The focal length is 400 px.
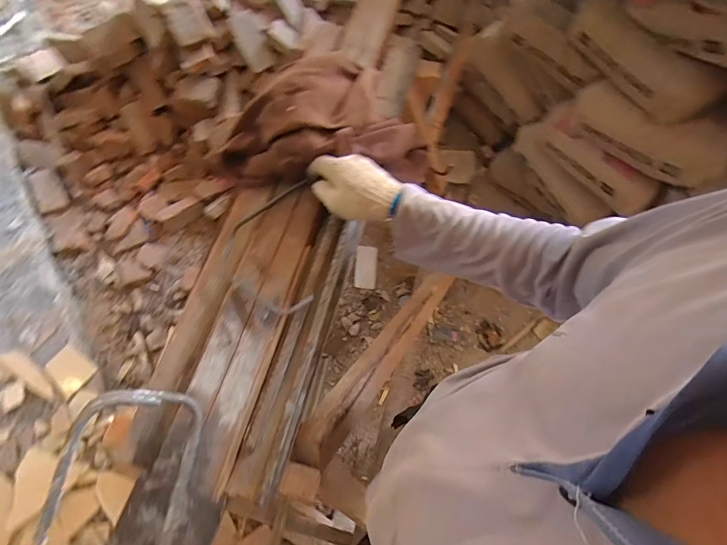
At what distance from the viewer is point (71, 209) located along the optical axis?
4.799 feet

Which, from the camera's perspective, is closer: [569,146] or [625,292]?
[625,292]

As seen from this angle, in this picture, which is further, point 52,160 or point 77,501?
point 52,160

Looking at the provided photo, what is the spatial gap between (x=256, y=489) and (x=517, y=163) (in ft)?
4.298

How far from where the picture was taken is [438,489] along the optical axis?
284 mm

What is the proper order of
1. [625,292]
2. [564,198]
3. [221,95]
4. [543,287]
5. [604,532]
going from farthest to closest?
[221,95] > [564,198] > [543,287] > [625,292] > [604,532]

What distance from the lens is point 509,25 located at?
3.409 ft

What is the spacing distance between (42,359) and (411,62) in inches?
52.66

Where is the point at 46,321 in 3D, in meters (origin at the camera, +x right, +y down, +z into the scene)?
(-0.994, 0.155, 1.263)

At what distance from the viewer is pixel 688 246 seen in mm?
242

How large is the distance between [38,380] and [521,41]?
1.708 m

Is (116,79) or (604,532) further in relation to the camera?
(116,79)

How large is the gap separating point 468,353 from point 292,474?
0.967m

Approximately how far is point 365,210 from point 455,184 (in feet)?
3.877

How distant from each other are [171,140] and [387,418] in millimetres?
1319

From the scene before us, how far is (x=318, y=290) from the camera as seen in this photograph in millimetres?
551

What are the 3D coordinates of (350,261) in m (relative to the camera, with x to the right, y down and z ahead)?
(-0.020, -0.017, 0.606)

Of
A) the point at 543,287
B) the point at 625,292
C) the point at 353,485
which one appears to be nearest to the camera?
the point at 625,292

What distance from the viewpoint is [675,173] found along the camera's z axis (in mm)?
900

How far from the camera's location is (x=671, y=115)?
0.871m

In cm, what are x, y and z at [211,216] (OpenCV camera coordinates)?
(-55.9, -20.5, 147.0)

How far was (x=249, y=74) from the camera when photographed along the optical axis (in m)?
1.386

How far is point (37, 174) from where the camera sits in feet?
4.895
